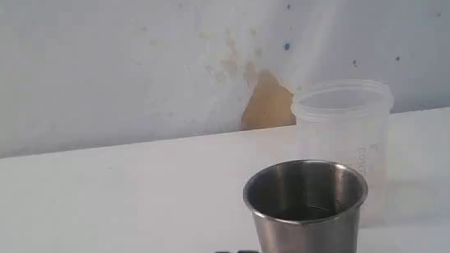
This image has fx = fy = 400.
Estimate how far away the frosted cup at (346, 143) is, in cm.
41.8
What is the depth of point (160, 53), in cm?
70.0
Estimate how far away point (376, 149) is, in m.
0.422
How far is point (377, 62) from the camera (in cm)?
70.5
